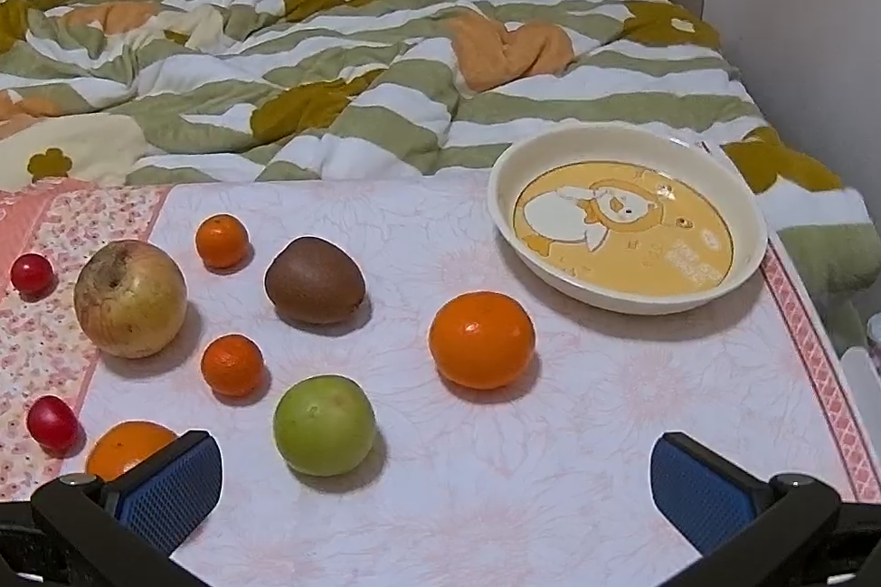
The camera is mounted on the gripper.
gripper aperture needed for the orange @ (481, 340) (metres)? 0.059
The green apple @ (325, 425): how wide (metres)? 0.051
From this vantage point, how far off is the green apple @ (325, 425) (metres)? 0.318
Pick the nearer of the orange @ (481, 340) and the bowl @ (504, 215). orange
